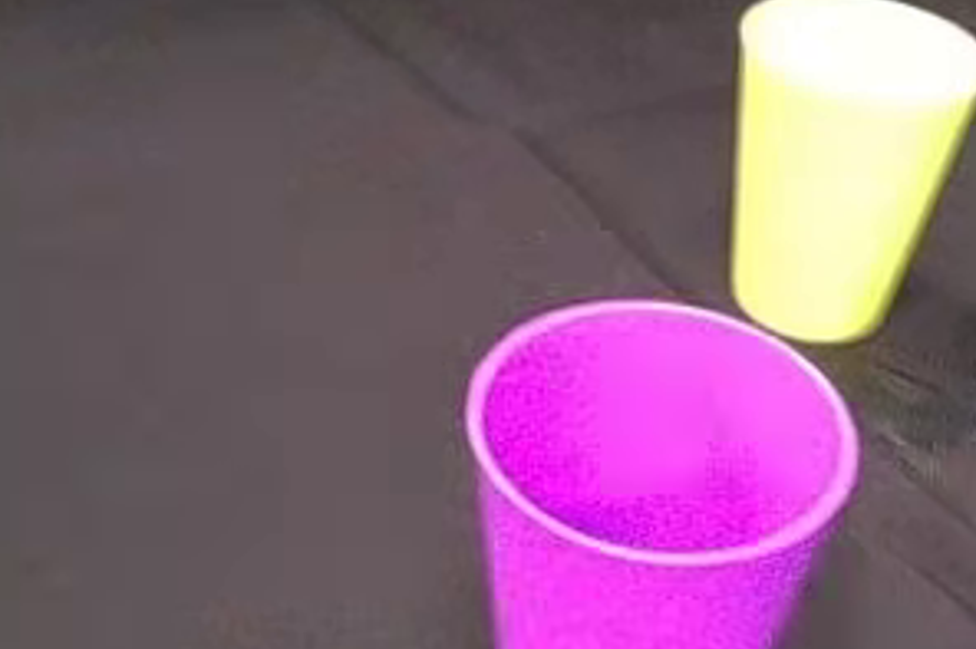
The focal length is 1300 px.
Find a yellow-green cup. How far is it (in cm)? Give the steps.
Location: (822, 120)
Endpoints: (740, 162), (947, 172)
Span in pixels = sqrt((947 - 740)**2 + (172 - 162)**2) = 207 px
Physical span ~ 5.4 cm
Distance from the camera = focal length * physical span / span in pixels = 1300 * 5.4 / 207 = 33.9 cm
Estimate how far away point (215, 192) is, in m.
0.398
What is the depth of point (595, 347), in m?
0.233
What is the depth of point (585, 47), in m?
0.504
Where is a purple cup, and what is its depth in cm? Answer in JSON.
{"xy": [661, 452], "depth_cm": 24.7}
